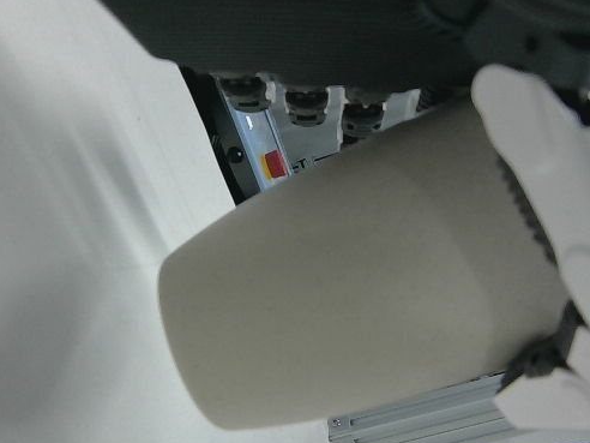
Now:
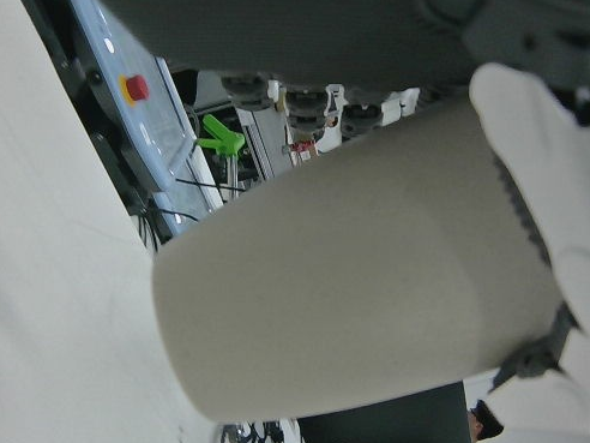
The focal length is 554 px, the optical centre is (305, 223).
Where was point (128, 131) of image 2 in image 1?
hidden
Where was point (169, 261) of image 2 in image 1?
moved
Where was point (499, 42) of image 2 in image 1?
on the gripper
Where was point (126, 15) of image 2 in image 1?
on the gripper
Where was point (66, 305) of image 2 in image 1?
hidden
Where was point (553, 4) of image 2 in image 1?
on the gripper
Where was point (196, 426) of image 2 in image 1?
out of view
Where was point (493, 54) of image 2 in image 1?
on the gripper
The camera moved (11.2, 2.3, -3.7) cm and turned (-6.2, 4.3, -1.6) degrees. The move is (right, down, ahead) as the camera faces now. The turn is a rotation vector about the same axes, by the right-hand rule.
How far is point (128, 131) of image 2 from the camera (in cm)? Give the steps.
Same point in image 1: hidden, so can't triangulate
Depth ~ 59.8 cm
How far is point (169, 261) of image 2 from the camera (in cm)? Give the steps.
Same point in image 1: it moved, so can't triangulate
Depth ~ 14.0 cm
